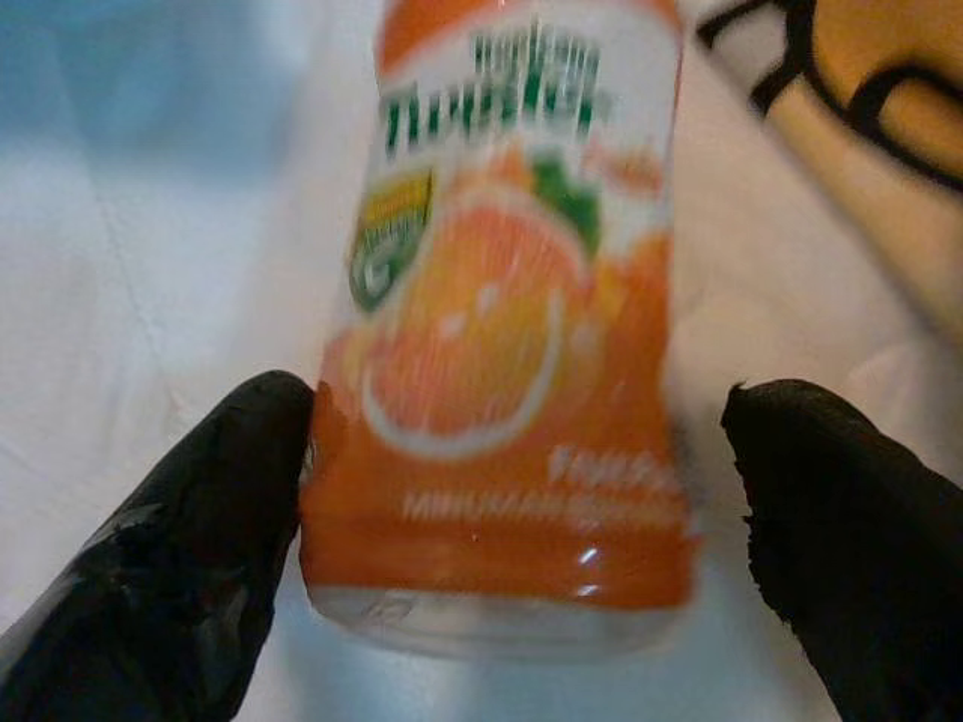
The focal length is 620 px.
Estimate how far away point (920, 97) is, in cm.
11.8
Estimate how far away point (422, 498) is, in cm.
7.2
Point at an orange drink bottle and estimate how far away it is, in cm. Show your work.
Position in the image: (504, 322)
Edges: (336, 325), (668, 325)
Size in pixels = 668 - 336 = 332 px
Real size ≈ 4.6 cm
Depth = focal length * real size / size in pixels = 620 * 4.6 / 332 = 8.6 cm
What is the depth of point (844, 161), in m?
0.129
